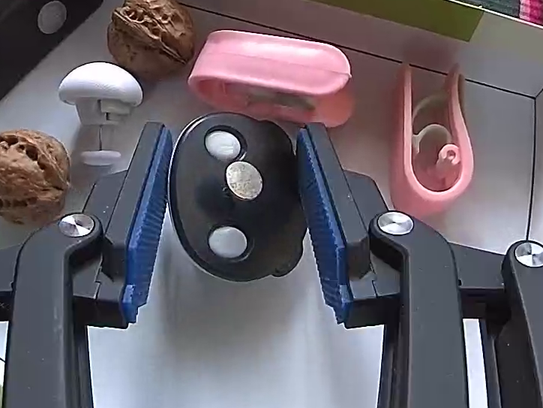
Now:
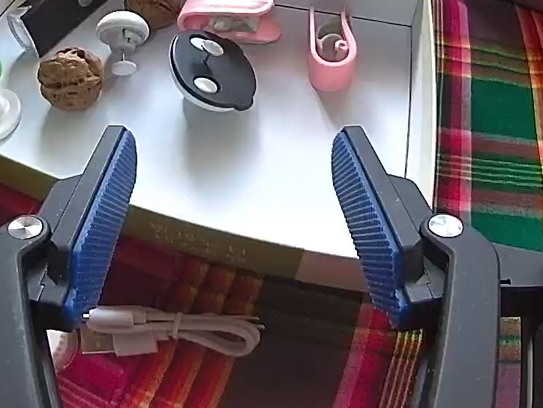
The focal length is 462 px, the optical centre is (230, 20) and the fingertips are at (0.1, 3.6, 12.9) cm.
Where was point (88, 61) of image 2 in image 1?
[42, 164]
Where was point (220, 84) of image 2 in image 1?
[251, 239]
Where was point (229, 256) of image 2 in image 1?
out of view
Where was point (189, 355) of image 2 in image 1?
out of view
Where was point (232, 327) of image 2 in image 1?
out of view
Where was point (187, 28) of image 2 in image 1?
[204, 101]
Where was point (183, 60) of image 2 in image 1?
[190, 183]
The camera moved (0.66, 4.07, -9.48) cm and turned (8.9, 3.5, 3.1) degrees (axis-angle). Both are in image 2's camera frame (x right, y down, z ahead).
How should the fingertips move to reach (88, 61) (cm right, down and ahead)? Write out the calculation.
In image 1: (42, 164)
Lens distortion: large, but it has little effect on this depth
Corrected for the turn = (42, 164) rotated by (-8.9, -3.5, -3.1) degrees = (5, 265)
Shift in y = 265 - 61 = 204 px
Pixels from centre = 265 - 20 = 245 px
Depth = (focal length × move down - pixels from centre × move ahead) / shift = (462 × 4.07 - 245 × (-9.48)) / 204 = (1880.34 - (-2322.6)) / 204 = 4202.94 / 204 = 20.6 cm
Right of the camera ≈ -6.6 cm
Down from the camera ≈ 1.9 cm
Offset = (right, down, depth) - fingertips = (-6.6, 1.9, 20.6) - (0.1, 3.6, 12.9) = (-6.7, -1.7, 7.7) cm
Between the fingers? no
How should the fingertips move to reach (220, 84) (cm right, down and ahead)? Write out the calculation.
In image 1: (251, 239)
Lens distortion: large, but it has little effect on this depth
Corrected for the turn = (251, 239) rotated by (-8.9, -3.5, -3.1) degrees = (238, 333)
Shift in y = 333 - 84 = 249 px
Pixels from centre = 333 - 20 = 313 px
Depth = (focal length × move down - pixels from centre × move ahead) / shift = (462 × 4.07 - 313 × (-9.48)) / 249 = (1880.34 - (-2967.24)) / 249 = 4847.58 / 249 = 19.5 cm
Right of the camera = (x - centre x) × depth / focal length = (220 - 230) × 19.5 / 462 = -0.4 cm
Down from the camera = (y - centre y) × depth / focal length = (84 - 20) × 19.5 / 462 = 2.7 cm
Offset = (right, down, depth) - fingertips = (-0.4, 2.7, 19.5) - (0.1, 3.6, 12.9) = (-0.5, -0.9, 6.6) cm
Between the fingers? no
